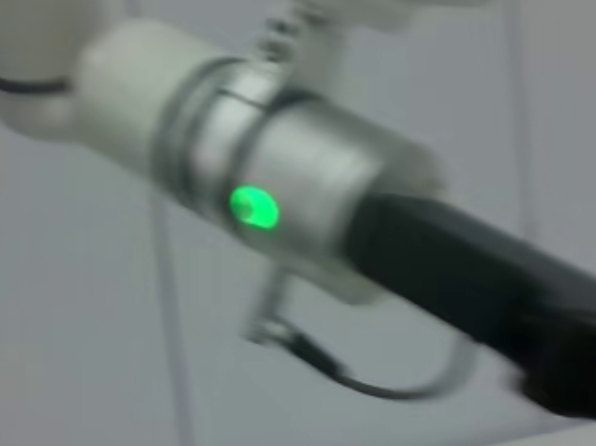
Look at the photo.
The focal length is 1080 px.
1. Which of the spot at pixel (9,368) and the spot at pixel (387,326) is at the front, depth-wise?
The spot at pixel (9,368).
2. Which of the spot at pixel (115,398) and the spot at pixel (523,206) is at the front, depth-wise?
The spot at pixel (115,398).
3. Which of the spot at pixel (11,387) and the spot at pixel (519,445) is at the front, depth-wise?
The spot at pixel (11,387).
4. From this vantage point, how far off is the spot at pixel (527,439)? (in inches)
41.8 inches.
